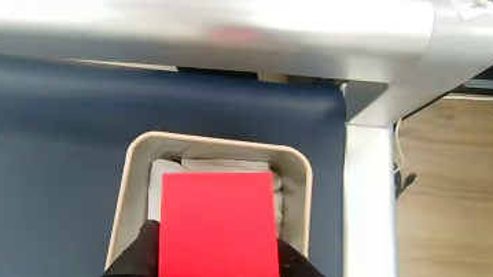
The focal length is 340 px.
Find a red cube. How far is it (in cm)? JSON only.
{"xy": [216, 229], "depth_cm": 11.2}
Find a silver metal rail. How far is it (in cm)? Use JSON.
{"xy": [131, 23], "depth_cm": 13.9}
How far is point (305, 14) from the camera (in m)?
0.134
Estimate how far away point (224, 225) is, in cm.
11.2
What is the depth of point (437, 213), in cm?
90.7
